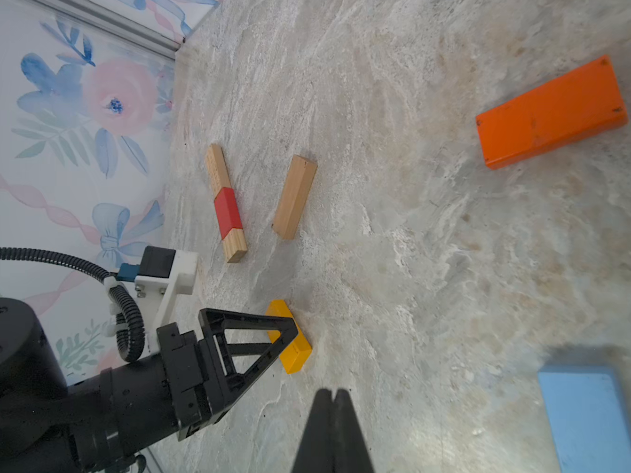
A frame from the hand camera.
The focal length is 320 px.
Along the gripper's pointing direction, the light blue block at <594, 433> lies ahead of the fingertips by 1.0 in.
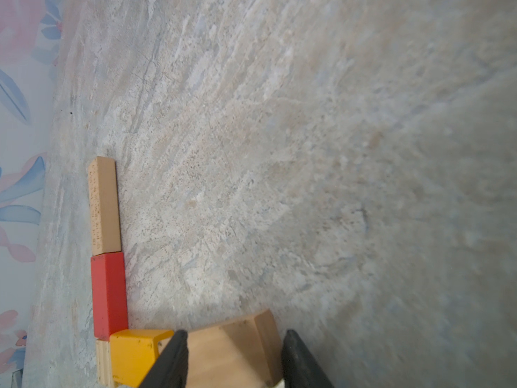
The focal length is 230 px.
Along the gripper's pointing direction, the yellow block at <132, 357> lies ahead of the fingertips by 1.2 in.
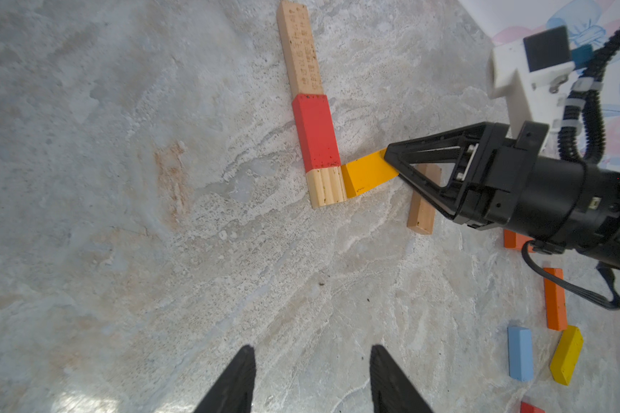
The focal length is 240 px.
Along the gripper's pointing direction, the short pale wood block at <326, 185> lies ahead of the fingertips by 5.2 in.
